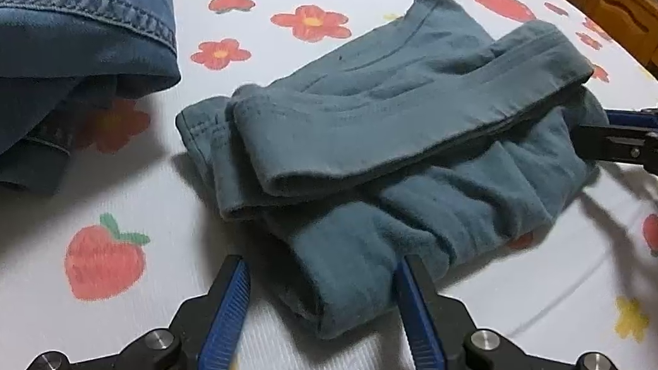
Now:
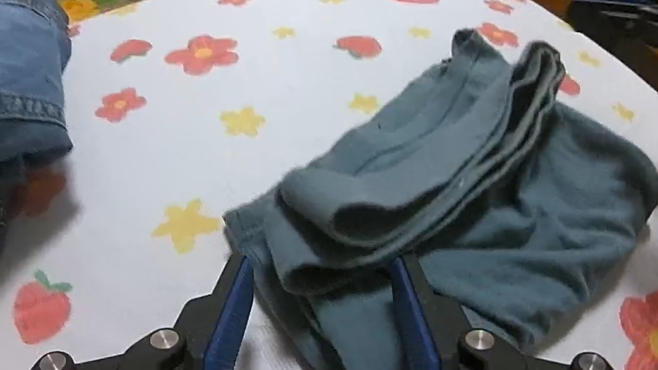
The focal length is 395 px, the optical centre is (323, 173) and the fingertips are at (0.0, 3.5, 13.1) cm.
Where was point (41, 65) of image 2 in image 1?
out of view
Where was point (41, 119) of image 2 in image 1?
[155, 39]
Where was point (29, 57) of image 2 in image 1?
out of view
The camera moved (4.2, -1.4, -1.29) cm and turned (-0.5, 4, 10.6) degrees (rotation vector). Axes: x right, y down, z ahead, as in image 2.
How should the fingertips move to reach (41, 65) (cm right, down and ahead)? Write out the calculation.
Same point in image 1: out of view, so can't triangulate
Depth: about 14.5 cm
Right of the camera: about -13.2 cm
Down from the camera: about -5.1 cm
Offset = (right, down, depth) - fingertips = (-13.2, -5.1, 14.5) - (0.0, 3.5, 13.1) = (-13.2, -8.6, 1.4) cm
Between the fingers? no
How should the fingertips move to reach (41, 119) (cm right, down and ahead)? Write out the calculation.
Same point in image 1: (155, 39)
Lens distortion: too large to triangulate
Depth: about 13.6 cm
Right of the camera: about -12.0 cm
Down from the camera: about -2.3 cm
Offset = (right, down, depth) - fingertips = (-12.0, -2.3, 13.6) - (0.0, 3.5, 13.1) = (-12.0, -5.8, 0.5) cm
Between the fingers? no
